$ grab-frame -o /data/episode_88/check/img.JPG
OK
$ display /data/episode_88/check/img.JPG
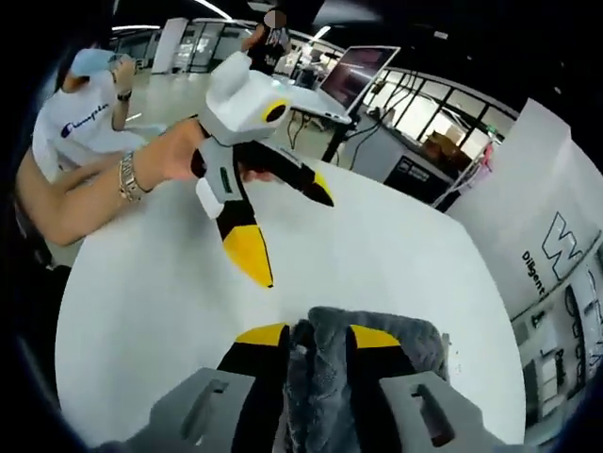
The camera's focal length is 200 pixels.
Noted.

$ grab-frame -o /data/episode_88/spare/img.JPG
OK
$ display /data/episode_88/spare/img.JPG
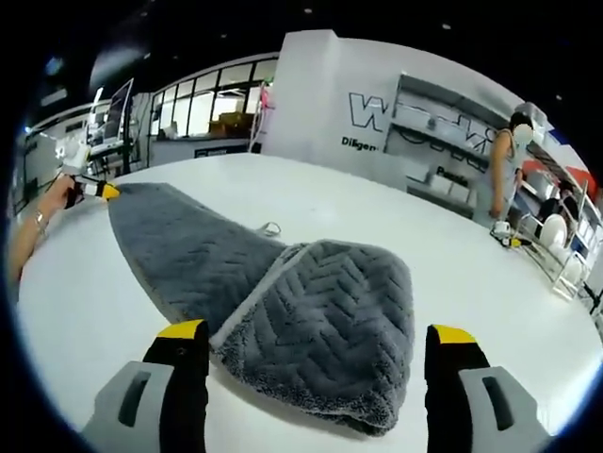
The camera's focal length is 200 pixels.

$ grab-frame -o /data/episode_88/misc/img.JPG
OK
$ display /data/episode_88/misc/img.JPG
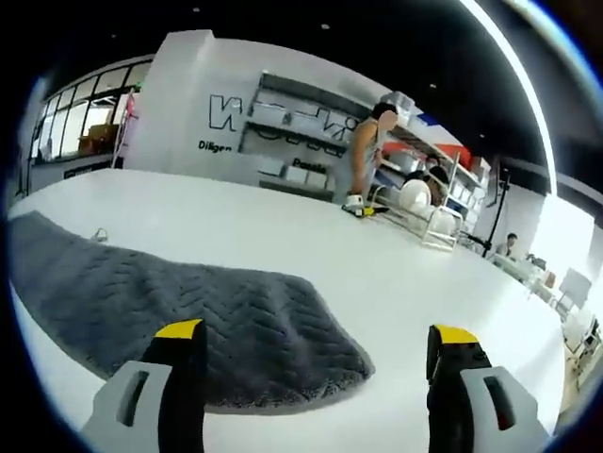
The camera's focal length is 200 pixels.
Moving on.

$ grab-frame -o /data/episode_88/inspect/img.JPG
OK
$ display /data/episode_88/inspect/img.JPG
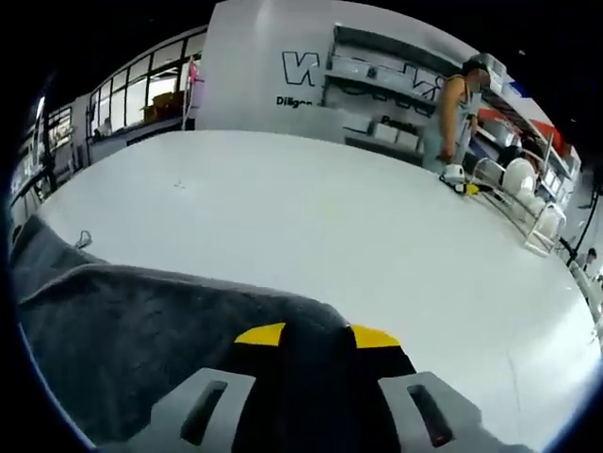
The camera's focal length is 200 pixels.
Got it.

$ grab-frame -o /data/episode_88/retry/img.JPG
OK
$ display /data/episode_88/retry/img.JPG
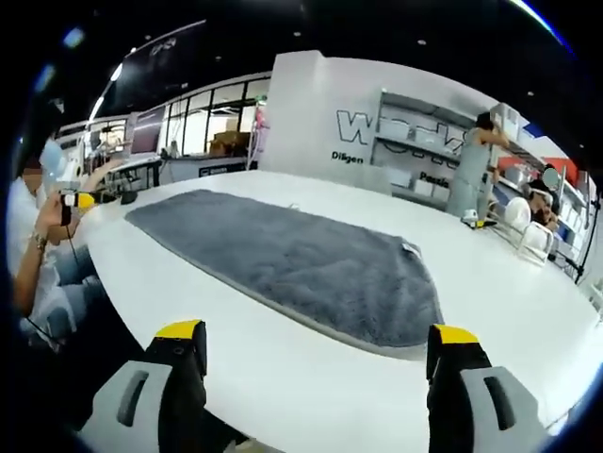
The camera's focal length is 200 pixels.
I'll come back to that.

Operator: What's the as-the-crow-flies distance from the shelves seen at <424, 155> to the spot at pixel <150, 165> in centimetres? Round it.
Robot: ~292cm
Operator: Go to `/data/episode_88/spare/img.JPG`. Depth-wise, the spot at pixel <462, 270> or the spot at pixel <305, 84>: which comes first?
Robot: The spot at pixel <462, 270>
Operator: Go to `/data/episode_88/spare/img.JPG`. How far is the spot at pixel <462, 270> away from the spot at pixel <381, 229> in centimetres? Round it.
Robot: ~19cm
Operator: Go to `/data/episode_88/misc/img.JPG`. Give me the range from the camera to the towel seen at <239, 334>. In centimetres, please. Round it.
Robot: ~15cm
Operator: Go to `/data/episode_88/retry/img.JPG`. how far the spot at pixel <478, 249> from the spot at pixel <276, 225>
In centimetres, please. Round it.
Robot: ~65cm
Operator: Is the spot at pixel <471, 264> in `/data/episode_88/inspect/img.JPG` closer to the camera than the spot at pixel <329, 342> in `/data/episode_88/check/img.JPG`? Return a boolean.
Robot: False
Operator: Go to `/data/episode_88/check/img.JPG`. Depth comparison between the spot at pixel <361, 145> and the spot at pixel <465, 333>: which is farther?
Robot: The spot at pixel <361, 145>
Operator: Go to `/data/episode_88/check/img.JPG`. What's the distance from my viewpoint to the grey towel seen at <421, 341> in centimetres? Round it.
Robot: ~18cm
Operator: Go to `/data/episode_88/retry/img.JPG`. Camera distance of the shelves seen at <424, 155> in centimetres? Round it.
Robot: ~229cm
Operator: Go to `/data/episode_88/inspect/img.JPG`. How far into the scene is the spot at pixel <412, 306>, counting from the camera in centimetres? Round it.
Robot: ~16cm
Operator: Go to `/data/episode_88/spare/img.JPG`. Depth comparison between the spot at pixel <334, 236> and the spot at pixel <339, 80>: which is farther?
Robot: The spot at pixel <339, 80>
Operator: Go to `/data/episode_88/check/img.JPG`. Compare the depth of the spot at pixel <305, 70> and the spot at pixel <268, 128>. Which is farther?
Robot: The spot at pixel <305, 70>
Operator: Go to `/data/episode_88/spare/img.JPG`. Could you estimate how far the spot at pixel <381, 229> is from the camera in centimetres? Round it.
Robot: ~40cm
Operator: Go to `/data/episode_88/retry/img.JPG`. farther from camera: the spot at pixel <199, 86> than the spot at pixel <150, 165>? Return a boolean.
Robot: True
